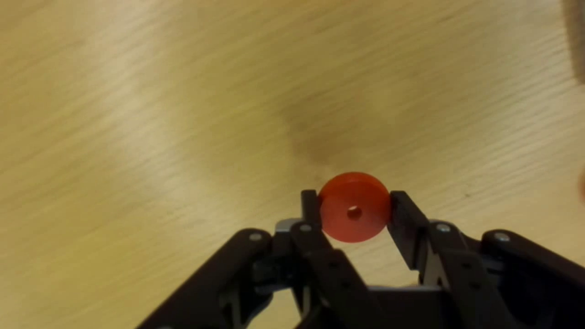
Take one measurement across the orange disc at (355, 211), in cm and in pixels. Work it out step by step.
True span ≈ 3.6 cm
Edge pixels: (352, 172), (358, 241)
Apparent span = sqrt((358 - 352)^2 + (241 - 172)^2) = 69 px
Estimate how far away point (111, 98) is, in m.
0.169
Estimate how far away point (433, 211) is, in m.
0.219
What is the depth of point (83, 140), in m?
0.176
